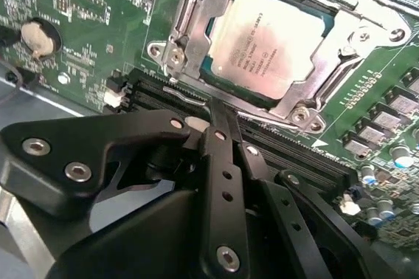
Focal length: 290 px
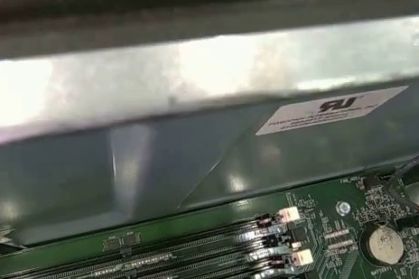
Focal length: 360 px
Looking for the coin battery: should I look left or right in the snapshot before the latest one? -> left
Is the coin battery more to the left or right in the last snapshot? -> right
